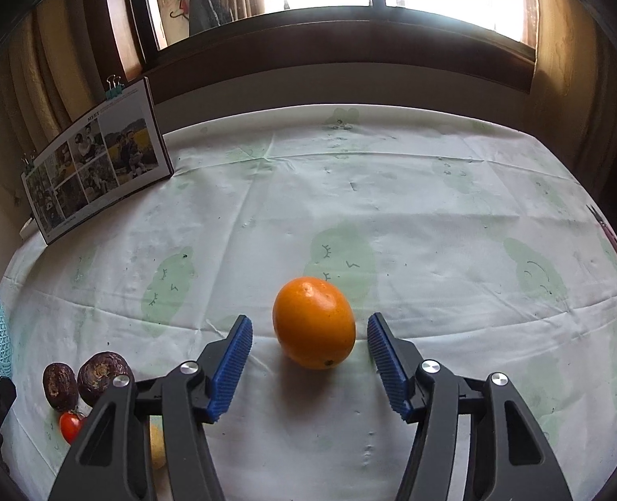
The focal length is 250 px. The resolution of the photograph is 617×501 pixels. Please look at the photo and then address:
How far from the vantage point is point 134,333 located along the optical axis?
0.134 m

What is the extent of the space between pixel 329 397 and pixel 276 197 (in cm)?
15.7

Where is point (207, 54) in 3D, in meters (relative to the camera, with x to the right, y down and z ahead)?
(-0.256, -0.498, 0.440)

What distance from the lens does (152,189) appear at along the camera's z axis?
25.6 cm

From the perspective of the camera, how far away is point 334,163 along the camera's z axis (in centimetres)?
22.8

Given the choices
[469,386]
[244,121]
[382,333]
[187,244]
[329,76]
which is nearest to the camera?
[469,386]

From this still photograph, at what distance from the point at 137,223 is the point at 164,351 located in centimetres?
15.7

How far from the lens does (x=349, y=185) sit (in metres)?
0.202

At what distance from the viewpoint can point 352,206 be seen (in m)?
0.185

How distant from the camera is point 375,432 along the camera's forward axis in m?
0.087

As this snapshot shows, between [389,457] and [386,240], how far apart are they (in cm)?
13.1

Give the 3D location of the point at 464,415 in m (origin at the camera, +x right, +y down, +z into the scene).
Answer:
(0.076, 0.080, 0.082)

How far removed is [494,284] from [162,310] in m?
0.221

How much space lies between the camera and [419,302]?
0.128 m

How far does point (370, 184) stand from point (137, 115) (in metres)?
0.289

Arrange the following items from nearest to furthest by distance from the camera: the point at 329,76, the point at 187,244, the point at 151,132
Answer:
the point at 187,244
the point at 151,132
the point at 329,76

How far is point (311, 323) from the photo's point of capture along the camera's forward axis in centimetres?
9.7

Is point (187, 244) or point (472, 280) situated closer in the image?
point (472, 280)

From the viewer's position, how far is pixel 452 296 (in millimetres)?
127

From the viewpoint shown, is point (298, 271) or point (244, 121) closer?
point (298, 271)

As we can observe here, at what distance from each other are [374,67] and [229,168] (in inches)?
18.19

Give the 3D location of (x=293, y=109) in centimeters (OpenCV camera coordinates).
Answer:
(-2.1, -19.0, 29.4)

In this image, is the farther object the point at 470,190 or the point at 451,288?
the point at 470,190
